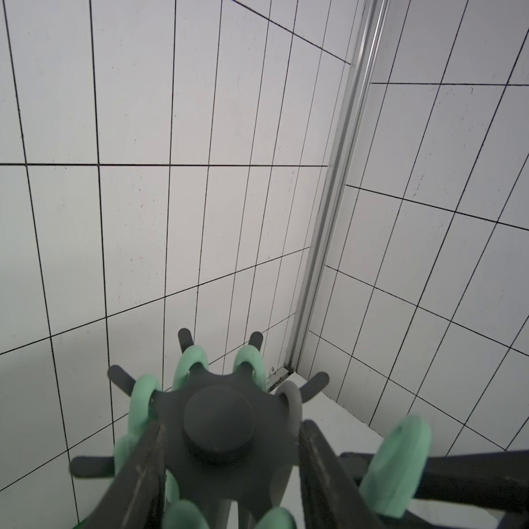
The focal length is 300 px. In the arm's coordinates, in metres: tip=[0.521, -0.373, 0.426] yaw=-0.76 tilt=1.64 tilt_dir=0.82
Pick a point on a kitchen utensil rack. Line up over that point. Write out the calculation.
Kitchen utensil rack: pixel (221, 424)
Where the gripper would land: (230, 434)
Offset right in the image ~ -0.003 m
Offset up in the image ~ 0.003 m
Image right, in the arm's axes = (cos(yaw), sin(yaw)) = (cos(-0.76), sin(-0.76)) = (0.725, -0.689)
Image up, in the arm's axes = (-sin(yaw), cos(yaw)) = (0.689, 0.725)
Move = offset right * image right + offset up * image up = -0.003 * (0.725, -0.689) + 0.003 * (0.689, 0.725) = (0.000, 0.004) m
Target = tip + move = (0.521, -0.373) + (0.000, 0.004) = (0.521, -0.369) m
Length of the move = sqrt(0.000**2 + 0.004**2) = 0.004 m
Lined up before moving (within 0.02 m)? 0.004 < 0.02, so yes
